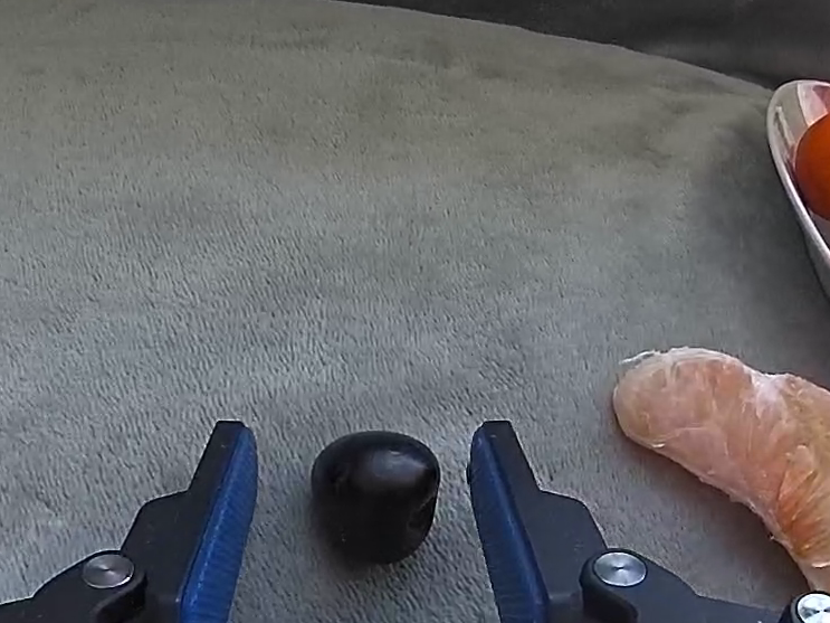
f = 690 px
Prompt: To slide the peeled citrus segment to the nearest side edge of the photo, which way should it move, left or right?
A) left B) right
Response: B

Prompt: Does a push to the right in the image carry the small black fruit @ column 375, row 496 away from or toward the peeled citrus segment?
A) away from B) toward
Response: B

